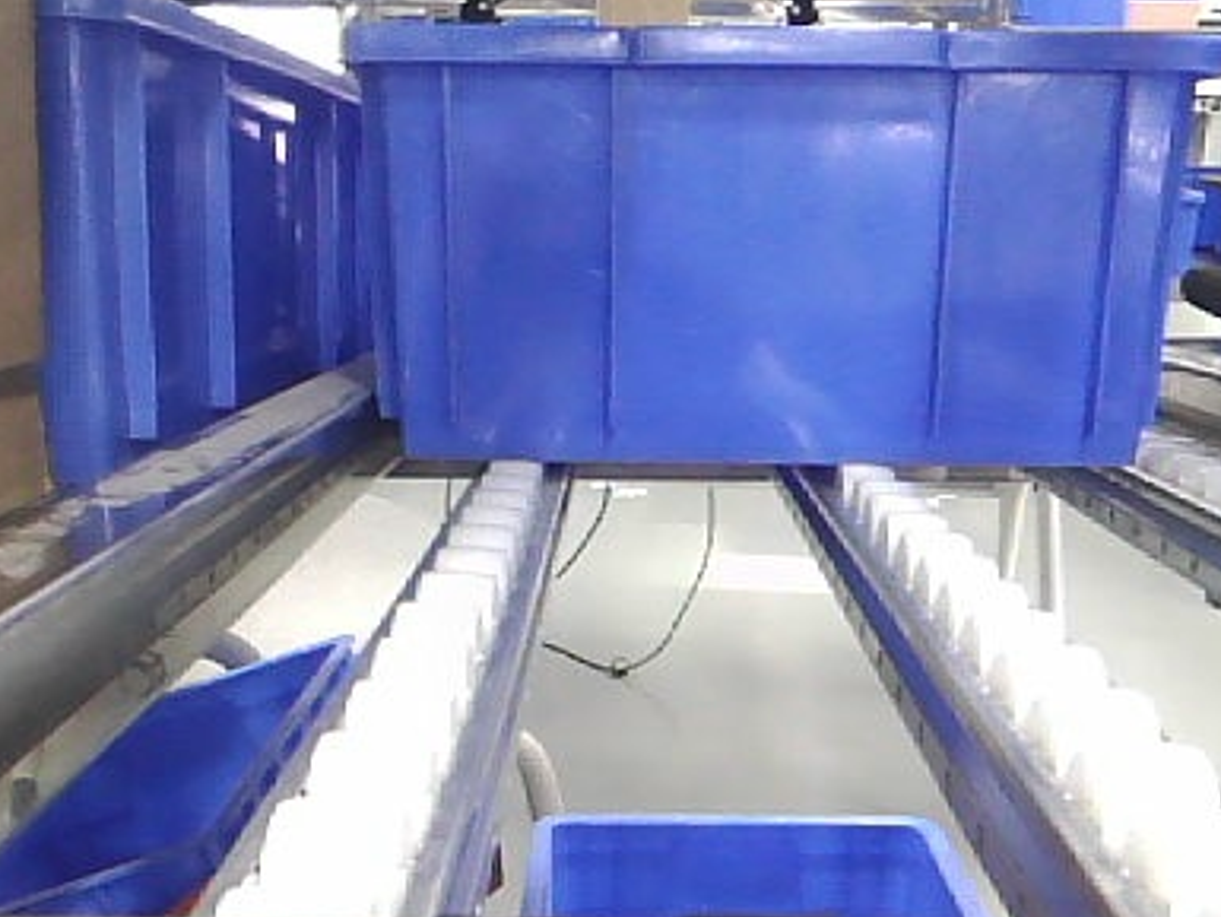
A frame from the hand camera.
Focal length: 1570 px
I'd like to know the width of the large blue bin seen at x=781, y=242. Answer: 7.0 in.
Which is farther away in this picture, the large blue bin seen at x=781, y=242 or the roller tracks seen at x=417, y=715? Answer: The large blue bin.
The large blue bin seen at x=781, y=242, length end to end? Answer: 13.7 in.
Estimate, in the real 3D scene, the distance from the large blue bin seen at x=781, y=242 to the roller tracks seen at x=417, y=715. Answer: 14.1 in.
